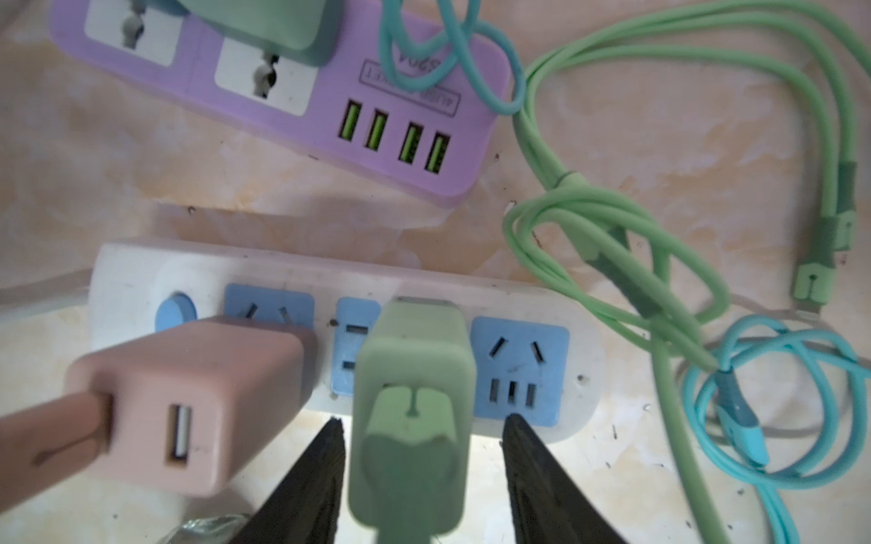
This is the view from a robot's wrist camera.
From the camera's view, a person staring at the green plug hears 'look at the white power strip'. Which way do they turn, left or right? left
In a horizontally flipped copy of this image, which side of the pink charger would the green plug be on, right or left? left
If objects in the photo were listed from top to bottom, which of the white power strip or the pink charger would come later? the pink charger
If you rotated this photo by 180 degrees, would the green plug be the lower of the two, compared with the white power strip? no
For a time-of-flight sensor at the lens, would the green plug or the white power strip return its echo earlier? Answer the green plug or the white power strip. the green plug
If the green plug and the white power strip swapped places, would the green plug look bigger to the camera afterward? no
